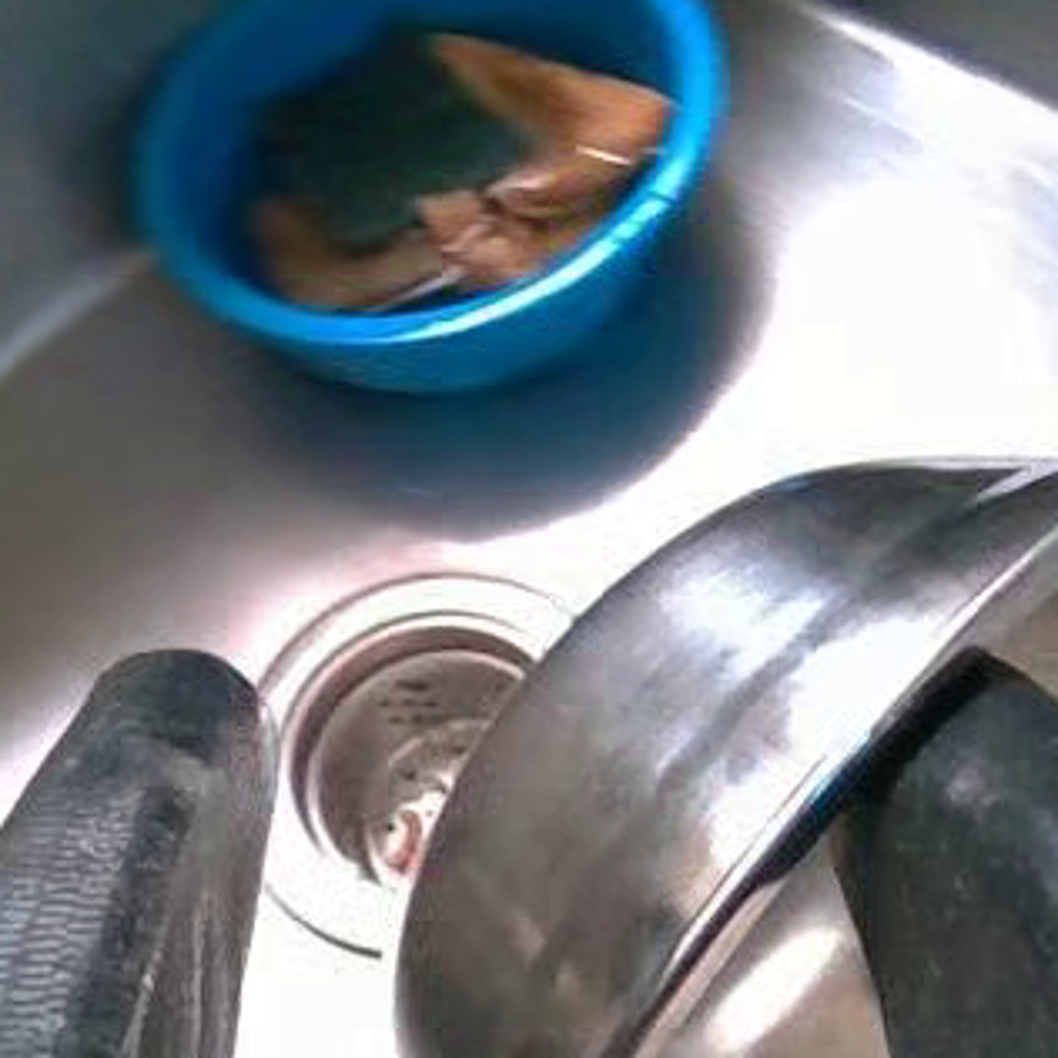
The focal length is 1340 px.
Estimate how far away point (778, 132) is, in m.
0.37
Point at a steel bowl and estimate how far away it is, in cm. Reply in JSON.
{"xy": [617, 1002], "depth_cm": 8.3}
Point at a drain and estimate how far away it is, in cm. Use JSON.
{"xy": [386, 694], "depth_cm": 33.8}
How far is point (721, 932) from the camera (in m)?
0.08
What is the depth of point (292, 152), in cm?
37.1
